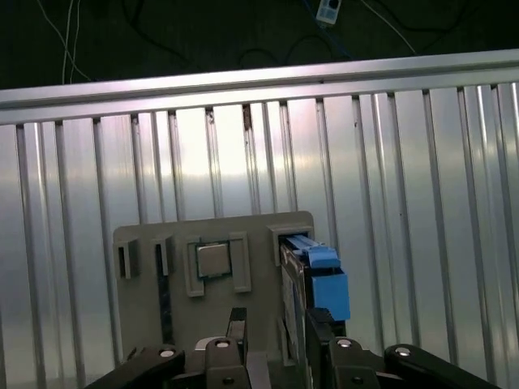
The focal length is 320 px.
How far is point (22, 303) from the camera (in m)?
0.333
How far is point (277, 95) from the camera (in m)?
0.347
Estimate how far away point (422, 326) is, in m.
0.347
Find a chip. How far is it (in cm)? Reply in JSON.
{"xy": [213, 260], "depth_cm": 32.3}
